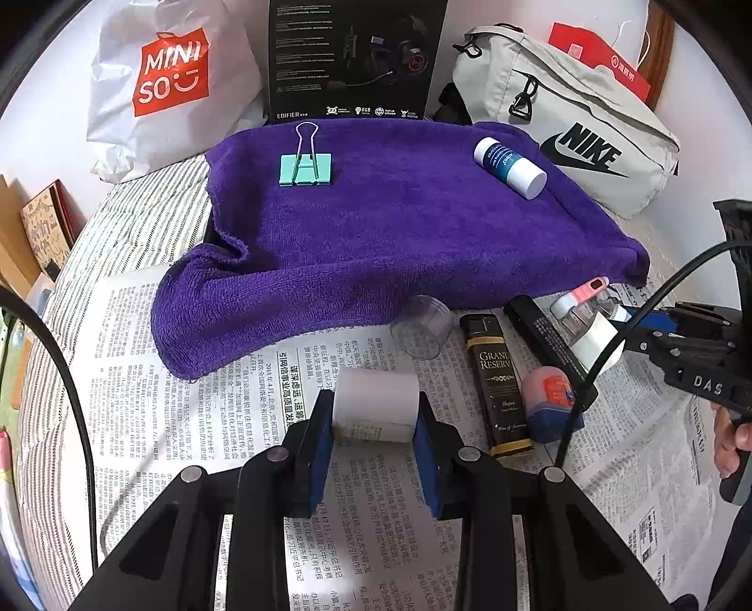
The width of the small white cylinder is 30 mm.
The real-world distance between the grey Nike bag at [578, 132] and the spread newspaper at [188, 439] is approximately 476 mm.
